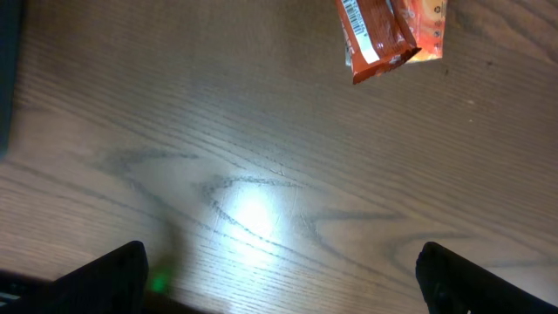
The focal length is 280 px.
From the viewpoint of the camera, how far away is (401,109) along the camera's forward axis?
10.41 inches

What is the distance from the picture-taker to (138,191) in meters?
0.288

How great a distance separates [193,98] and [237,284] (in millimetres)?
214

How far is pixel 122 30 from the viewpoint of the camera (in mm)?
241

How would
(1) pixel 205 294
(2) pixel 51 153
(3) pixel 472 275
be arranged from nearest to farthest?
(3) pixel 472 275 < (2) pixel 51 153 < (1) pixel 205 294

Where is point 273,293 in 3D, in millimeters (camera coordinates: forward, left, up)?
(331, 9, -159)

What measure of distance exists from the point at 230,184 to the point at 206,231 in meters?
0.062

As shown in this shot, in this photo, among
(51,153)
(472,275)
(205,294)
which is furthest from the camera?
(205,294)

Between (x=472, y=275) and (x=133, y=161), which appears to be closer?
(x=472, y=275)

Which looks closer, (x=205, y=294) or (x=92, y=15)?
(x=92, y=15)

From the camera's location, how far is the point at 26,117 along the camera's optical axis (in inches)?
10.37

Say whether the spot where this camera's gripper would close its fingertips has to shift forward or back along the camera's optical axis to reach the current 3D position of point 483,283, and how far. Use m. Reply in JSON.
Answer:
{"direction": "back", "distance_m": 0.029}

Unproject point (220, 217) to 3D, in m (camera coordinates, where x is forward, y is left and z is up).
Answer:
(0.298, 0.064, -0.063)

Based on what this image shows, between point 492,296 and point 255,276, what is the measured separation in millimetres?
292

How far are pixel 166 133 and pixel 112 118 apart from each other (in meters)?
0.051

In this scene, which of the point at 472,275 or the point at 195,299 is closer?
the point at 472,275

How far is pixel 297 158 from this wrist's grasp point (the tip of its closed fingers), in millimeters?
187

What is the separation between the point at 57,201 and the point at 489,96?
0.440 metres

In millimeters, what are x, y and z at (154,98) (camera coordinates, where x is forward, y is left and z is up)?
(259, 116, 55)

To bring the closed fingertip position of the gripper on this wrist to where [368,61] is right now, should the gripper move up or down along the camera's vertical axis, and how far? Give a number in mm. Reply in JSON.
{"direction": "up", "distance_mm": 104}

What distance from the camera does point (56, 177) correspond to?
28.2 centimetres

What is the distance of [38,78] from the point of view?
0.829ft

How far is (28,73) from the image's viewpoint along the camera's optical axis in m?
0.251

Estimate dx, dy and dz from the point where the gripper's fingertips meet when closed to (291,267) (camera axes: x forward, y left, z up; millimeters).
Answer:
(224, -13, -90)

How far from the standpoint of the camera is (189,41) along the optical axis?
24.4 cm

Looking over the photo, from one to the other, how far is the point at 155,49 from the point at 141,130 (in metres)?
0.076

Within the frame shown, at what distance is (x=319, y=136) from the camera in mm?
272
